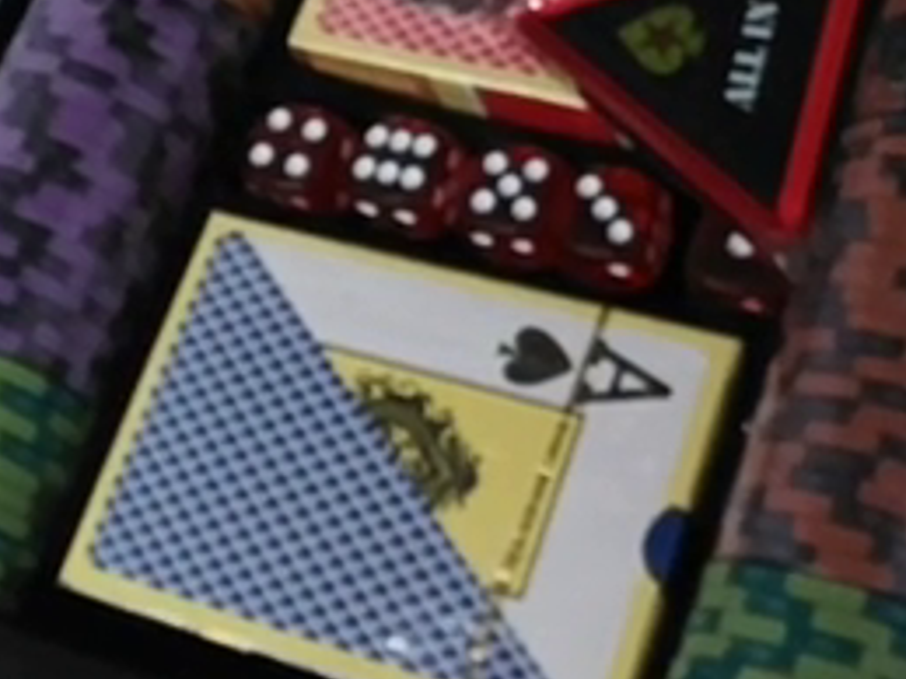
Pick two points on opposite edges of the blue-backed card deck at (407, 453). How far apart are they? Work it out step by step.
Real size: about 6.4 cm
Opposite edges: (335, 675), (467, 273)
Size in the image = sqrt((467 - 335)^2 + (675 - 273)^2) = 423 px
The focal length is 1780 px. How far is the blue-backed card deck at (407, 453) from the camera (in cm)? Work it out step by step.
Distance = focal length * real size / size in the image = 1780 * 6.4 / 423 = 26.9 cm
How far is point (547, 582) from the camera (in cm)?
25.2
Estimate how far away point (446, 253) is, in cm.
28.9
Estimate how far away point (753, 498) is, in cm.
23.9
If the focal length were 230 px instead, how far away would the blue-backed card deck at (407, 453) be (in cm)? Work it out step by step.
Distance = focal length * real size / size in the image = 230 * 6.4 / 423 = 3.5 cm
